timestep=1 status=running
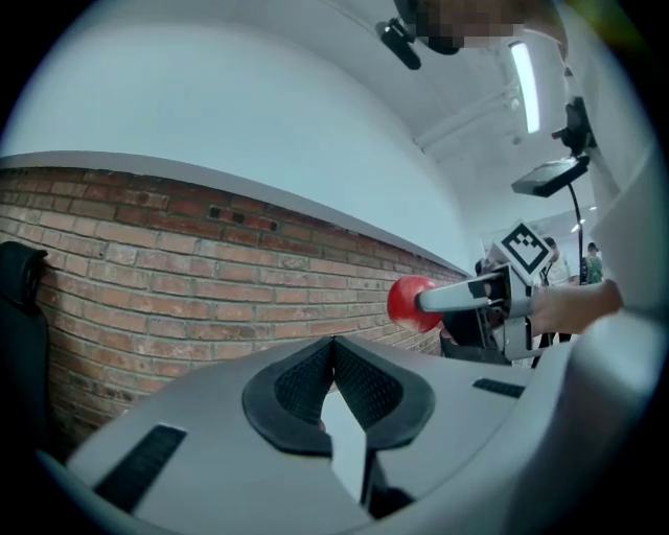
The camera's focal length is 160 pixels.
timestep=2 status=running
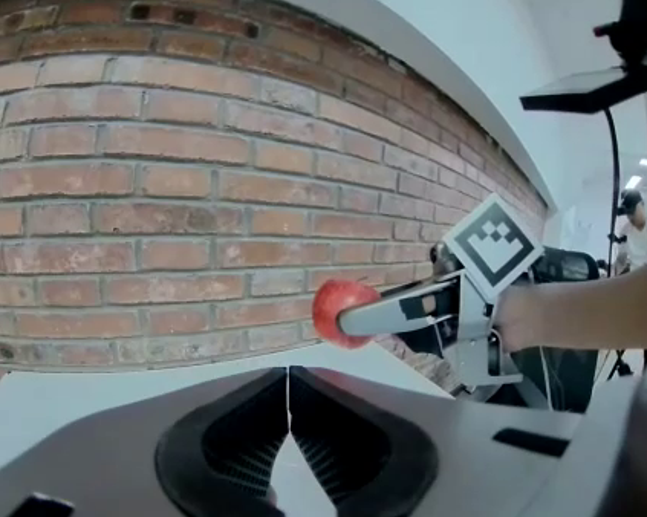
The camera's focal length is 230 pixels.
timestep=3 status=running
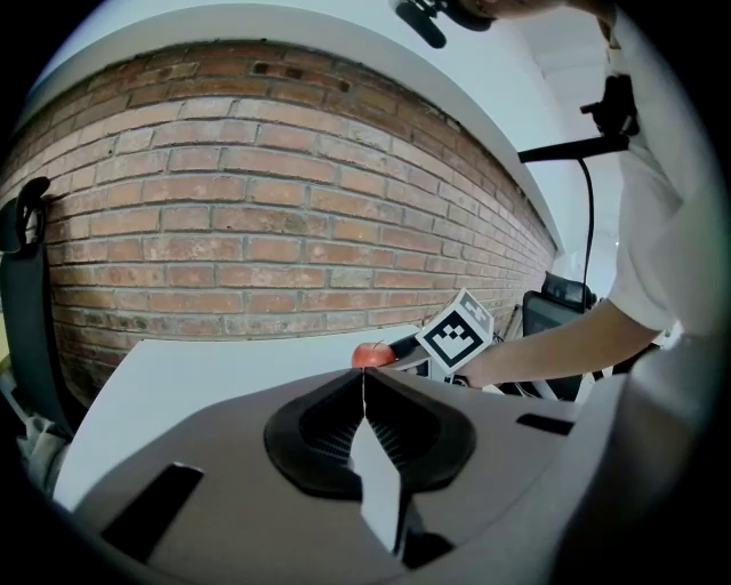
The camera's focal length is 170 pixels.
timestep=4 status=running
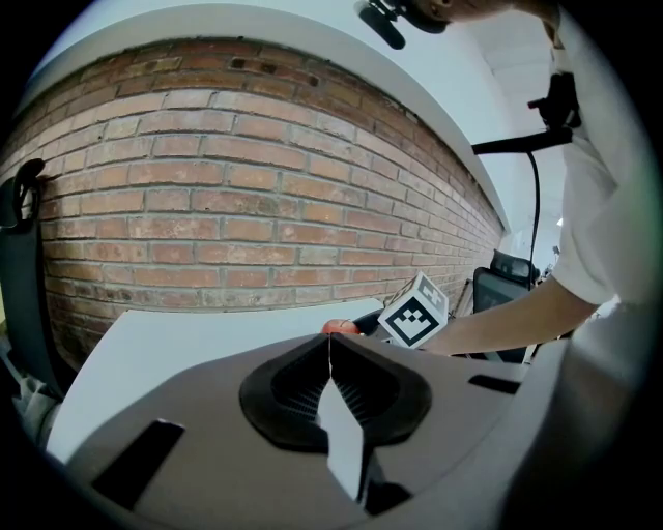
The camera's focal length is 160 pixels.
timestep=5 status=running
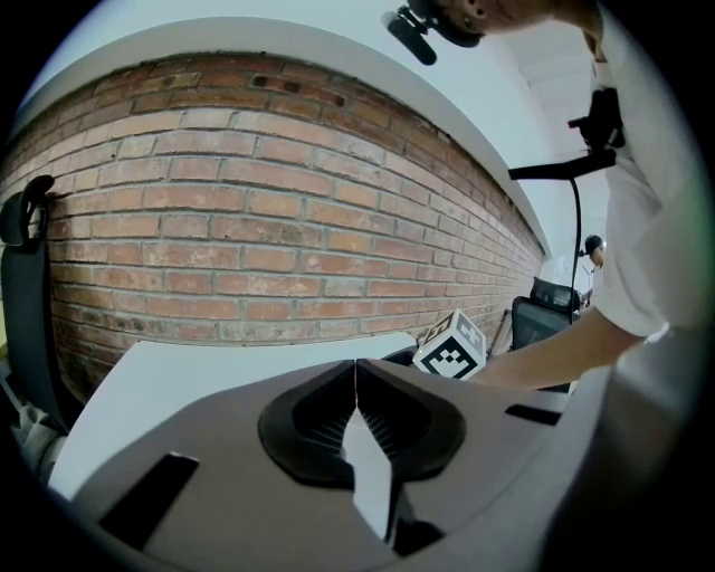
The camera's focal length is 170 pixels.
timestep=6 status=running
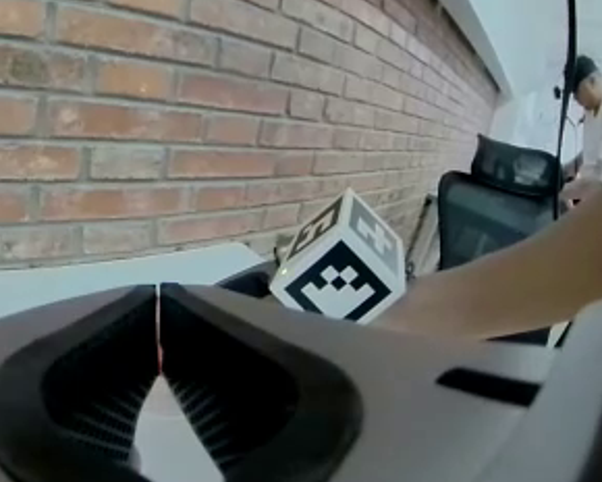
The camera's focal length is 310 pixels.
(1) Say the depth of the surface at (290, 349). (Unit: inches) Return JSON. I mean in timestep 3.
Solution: {"estimate_in": 15.0}
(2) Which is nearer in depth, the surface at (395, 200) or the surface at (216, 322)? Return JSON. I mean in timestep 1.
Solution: {"estimate": "surface at (216, 322)"}
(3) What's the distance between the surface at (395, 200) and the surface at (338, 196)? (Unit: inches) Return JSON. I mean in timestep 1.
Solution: {"estimate_in": 16.4}
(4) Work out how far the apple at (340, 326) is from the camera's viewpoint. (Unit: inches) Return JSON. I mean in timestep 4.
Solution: {"estimate_in": 11.0}
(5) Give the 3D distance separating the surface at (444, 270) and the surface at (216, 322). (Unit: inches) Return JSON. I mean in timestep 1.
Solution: {"estimate_in": 75.7}
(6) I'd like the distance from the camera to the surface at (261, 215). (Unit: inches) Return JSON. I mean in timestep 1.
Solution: {"estimate_in": 19.6}
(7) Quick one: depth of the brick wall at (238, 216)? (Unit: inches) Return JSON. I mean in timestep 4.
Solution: {"estimate_in": 12.4}
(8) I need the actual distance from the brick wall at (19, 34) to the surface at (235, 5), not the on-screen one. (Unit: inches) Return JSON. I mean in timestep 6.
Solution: {"estimate_in": 12.6}
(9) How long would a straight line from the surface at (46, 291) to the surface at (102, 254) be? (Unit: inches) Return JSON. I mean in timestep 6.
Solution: {"estimate_in": 4.3}
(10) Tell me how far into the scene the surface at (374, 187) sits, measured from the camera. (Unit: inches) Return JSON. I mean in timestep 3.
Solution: {"estimate_in": 15.0}
